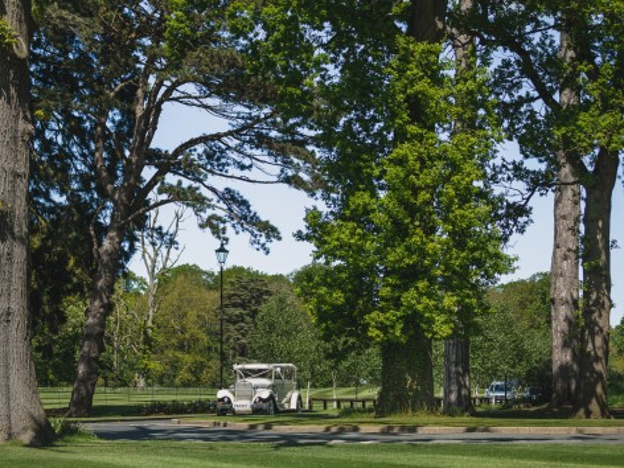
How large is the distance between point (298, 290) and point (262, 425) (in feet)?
12.3

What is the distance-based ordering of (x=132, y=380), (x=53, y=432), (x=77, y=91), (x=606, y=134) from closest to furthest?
(x=53, y=432) → (x=606, y=134) → (x=77, y=91) → (x=132, y=380)

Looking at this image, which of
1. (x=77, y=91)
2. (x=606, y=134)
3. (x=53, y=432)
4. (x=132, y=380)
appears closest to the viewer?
(x=53, y=432)

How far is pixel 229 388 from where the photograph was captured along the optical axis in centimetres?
4395

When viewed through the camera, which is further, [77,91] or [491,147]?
[77,91]

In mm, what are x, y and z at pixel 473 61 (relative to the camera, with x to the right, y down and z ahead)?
(4465, -4759, 29792)

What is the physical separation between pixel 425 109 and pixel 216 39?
8992mm

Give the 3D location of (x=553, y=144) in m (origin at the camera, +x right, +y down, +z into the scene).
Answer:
(6.43, -2.38, 28.85)

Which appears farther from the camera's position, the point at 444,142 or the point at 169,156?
the point at 169,156

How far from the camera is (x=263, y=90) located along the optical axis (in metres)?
36.2

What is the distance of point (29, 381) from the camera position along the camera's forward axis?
17879 mm

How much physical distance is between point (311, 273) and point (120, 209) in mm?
11254

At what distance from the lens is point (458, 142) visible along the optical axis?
28.5 meters

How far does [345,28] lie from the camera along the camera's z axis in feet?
96.4

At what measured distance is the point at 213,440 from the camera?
2087 cm

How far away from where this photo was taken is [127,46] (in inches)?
1403

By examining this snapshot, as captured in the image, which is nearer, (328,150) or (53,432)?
(53,432)

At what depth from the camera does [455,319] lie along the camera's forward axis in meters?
29.0

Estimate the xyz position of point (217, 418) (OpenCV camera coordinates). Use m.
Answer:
(-3.09, 6.02, 35.02)

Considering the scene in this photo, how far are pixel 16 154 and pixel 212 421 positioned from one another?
1524 cm

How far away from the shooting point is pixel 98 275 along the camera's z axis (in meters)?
38.0

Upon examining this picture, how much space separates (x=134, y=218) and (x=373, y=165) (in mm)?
13463

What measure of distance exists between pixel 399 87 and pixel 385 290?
17.3 ft
